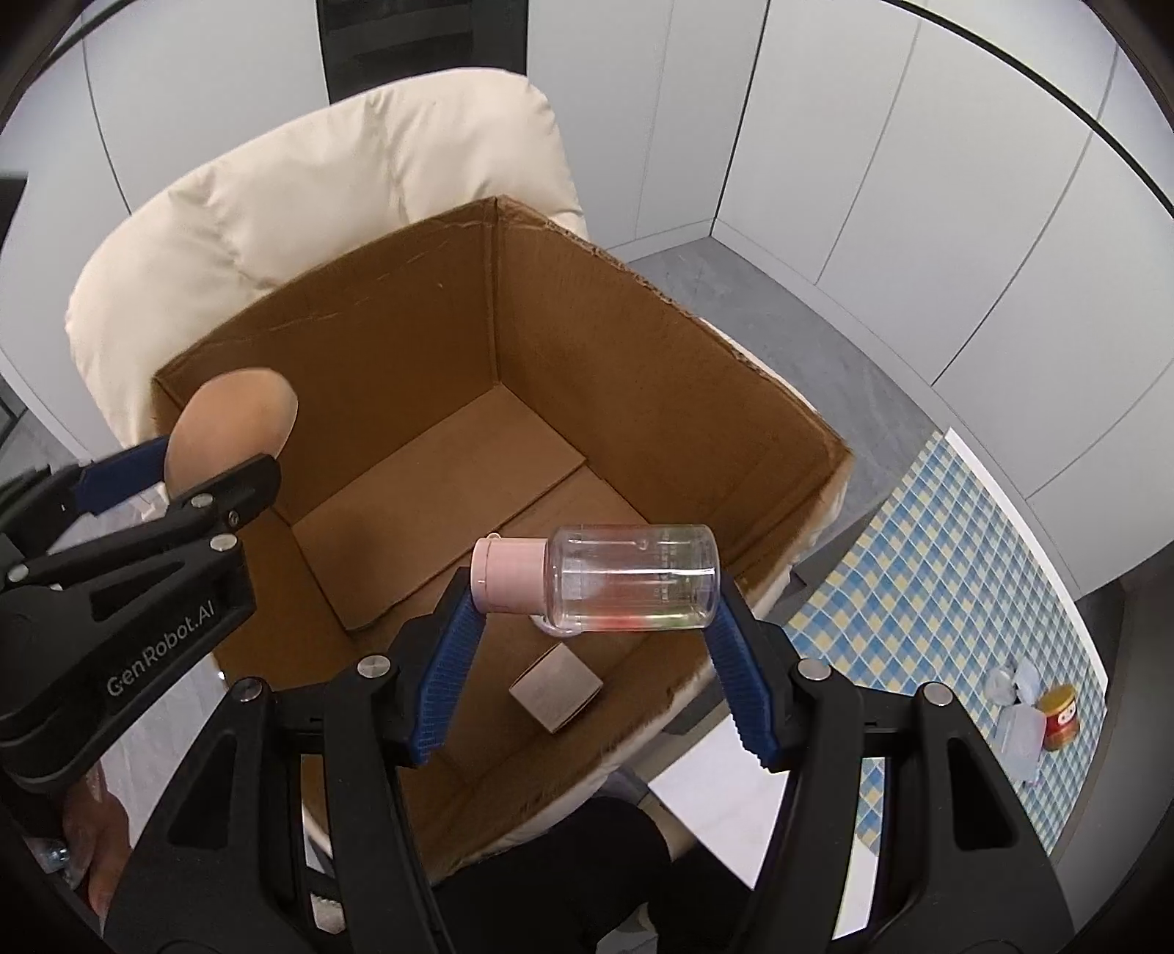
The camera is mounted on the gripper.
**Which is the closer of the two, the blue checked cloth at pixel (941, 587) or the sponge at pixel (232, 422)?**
Going with the sponge.

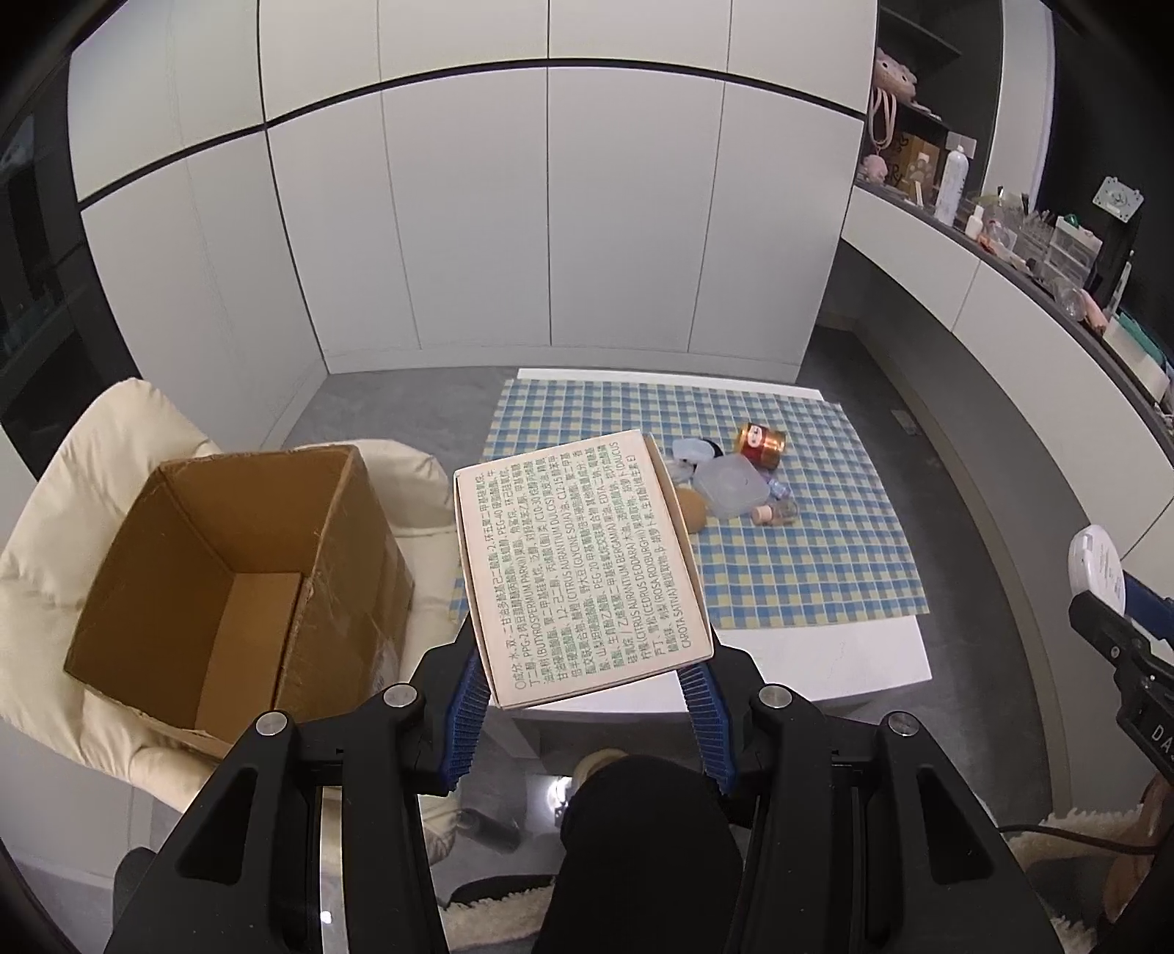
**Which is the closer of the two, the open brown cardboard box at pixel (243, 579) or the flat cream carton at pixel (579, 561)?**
Going with the flat cream carton.

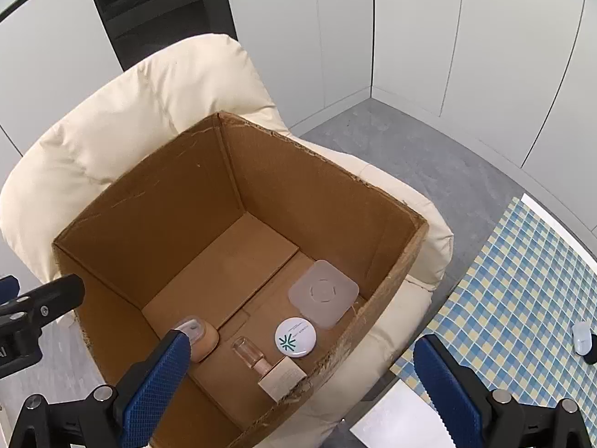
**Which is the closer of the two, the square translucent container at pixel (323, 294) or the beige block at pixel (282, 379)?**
Going with the beige block.

